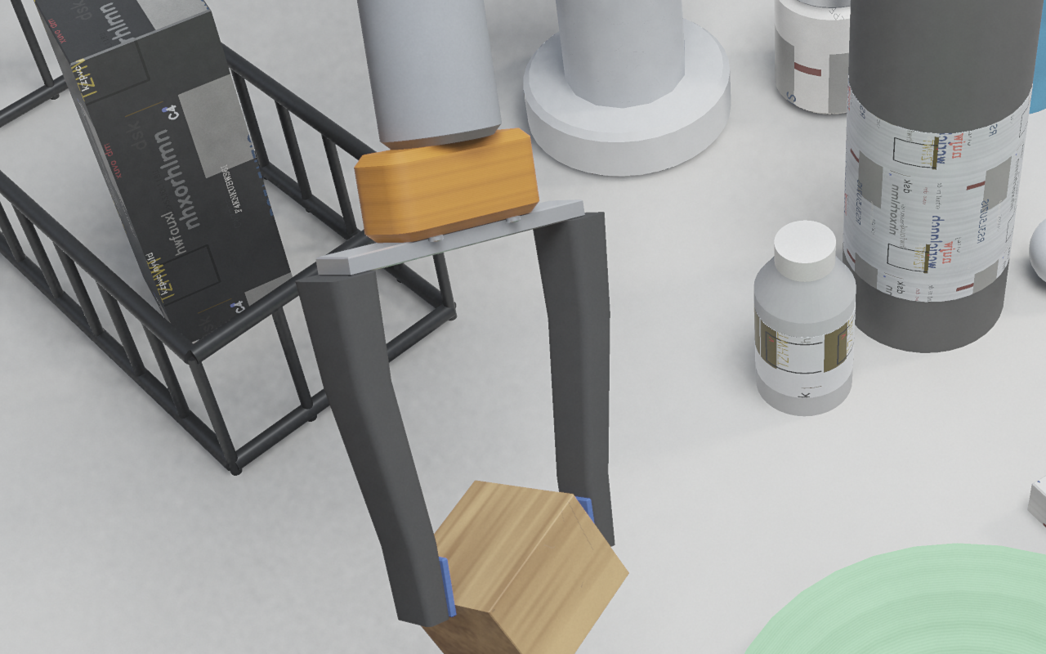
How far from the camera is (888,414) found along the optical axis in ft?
2.905

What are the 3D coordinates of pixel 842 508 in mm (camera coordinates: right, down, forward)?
(160, 91, 848)

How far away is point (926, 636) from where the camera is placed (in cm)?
78.4

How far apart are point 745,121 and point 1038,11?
30.0 cm

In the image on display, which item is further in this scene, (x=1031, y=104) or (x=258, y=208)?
(x=1031, y=104)

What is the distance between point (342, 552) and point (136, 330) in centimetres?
21.6

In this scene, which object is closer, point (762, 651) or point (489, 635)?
point (489, 635)

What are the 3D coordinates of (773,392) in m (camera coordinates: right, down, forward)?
(0.131, 0.034, 0.888)

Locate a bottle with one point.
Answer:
[804,322]

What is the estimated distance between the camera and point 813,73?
3.362 ft

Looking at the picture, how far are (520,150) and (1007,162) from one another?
0.355 meters

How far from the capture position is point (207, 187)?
91.4cm

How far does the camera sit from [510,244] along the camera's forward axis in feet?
3.299

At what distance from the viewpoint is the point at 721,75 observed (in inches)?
40.73

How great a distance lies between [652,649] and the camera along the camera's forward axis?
805 mm

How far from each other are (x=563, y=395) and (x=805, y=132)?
49.3cm

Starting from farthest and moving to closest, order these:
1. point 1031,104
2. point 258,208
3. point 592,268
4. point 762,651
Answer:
point 1031,104 → point 258,208 → point 762,651 → point 592,268

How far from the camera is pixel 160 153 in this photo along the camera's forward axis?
2.906ft
